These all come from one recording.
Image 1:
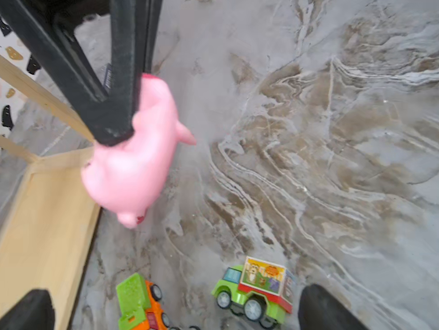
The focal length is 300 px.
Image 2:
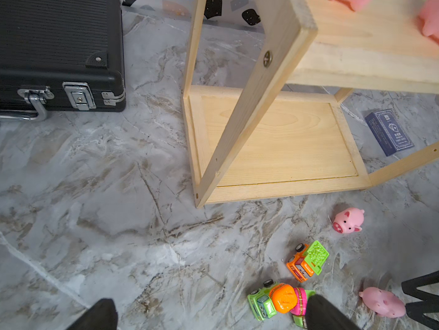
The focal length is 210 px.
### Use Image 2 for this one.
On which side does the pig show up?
right

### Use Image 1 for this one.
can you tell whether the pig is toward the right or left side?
left

